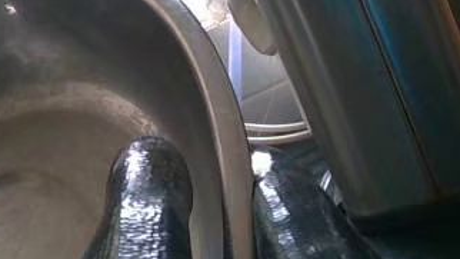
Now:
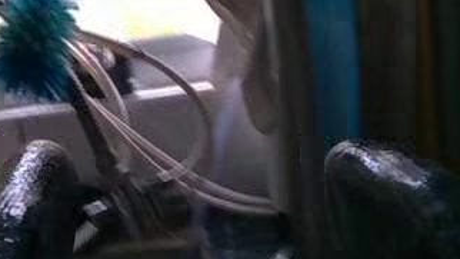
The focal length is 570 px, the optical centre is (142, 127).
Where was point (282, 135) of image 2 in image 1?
[279, 50]
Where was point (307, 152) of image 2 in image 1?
[309, 60]
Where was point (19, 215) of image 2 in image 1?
on the gripper
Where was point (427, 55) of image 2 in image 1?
out of view
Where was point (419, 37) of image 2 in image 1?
out of view
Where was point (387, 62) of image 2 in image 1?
out of view
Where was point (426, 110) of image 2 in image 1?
out of view
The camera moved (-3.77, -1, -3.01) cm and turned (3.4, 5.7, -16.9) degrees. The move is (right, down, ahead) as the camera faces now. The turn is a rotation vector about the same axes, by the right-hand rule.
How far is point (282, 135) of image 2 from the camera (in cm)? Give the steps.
In image 1: (279, 50)
Lens distortion: small
Without the rotation = (279, 50) rotated by (-3.4, -5.7, 16.9) degrees = (232, 119)
Disparity in x = 232 − 282 = -50 px
Pixels from centre = 232 − 142 = 90 px
Depth = (focal length × move right − pixels from centre × move ahead) / disparity = (570 × (-3.77) − 90 × (-3.01)) / (-50) = (-2148.9 − (-270.9)) / (-50) = -1878 / (-50) = 37.6 cm
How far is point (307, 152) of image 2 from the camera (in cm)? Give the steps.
In image 1: (309, 60)
Lens distortion: small
Without the rotation = (309, 60) rotated by (-3.4, -5.7, 16.9) degrees = (256, 137)
Disparity in x = 256 − 307 = -51 px
Pixels from centre = 256 − 142 = 114 px
Depth = (focal length × move right − pixels from centre × move ahead) / disparity = (570 × (-3.77) − 114 × (-3.01)) / (-51) = (-2148.9 − (-343.14)) / (-51) = -1805.76 / (-51) = 35.4 cm
